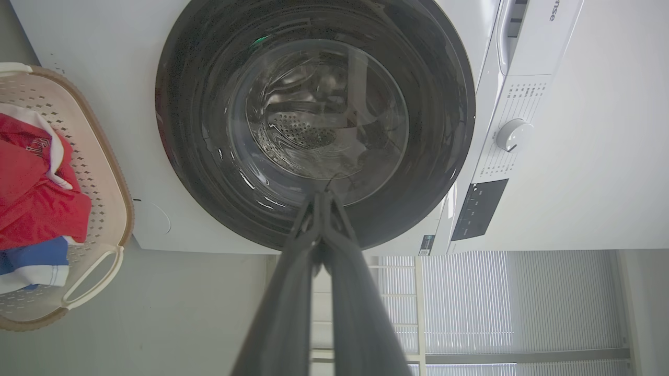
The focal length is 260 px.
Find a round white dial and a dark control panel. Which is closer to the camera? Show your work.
Round white dial: pixel (514, 134), depth ≈ 42.6 cm
Dark control panel: pixel (478, 208), depth ≈ 51.9 cm
Comparison: 42.6 < 51.9
Answer: round white dial
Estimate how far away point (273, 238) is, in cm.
51.6
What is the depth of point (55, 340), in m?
0.440
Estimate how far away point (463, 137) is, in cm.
38.9
